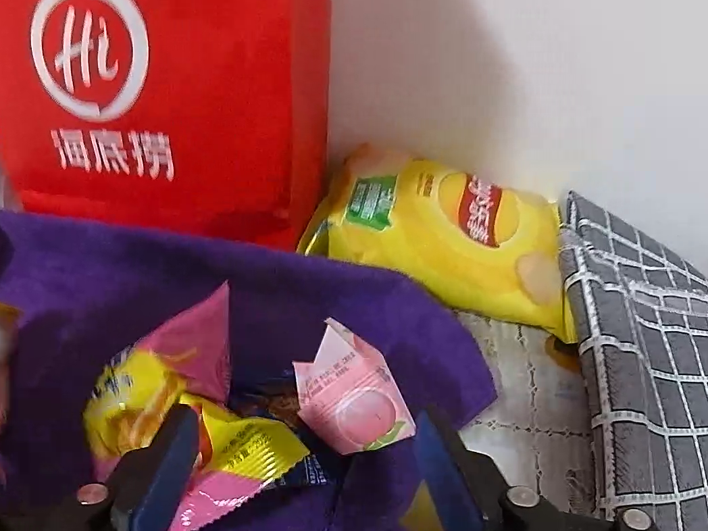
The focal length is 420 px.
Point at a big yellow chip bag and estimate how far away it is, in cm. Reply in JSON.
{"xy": [435, 239], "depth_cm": 23.8}
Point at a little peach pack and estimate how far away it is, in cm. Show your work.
Location: (354, 401)
Endpoints: (297, 412), (389, 369)
Size in the image = sqrt((389 - 297)^2 + (412 - 369)^2) = 102 px
True size: about 4.0 cm
Distance from the camera = focal length * true size / size in the image = 420 * 4.0 / 102 = 16.5 cm
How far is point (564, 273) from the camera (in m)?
0.220
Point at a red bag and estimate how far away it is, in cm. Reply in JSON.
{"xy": [144, 63], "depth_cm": 16.1}
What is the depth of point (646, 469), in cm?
14.4
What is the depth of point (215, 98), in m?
0.170
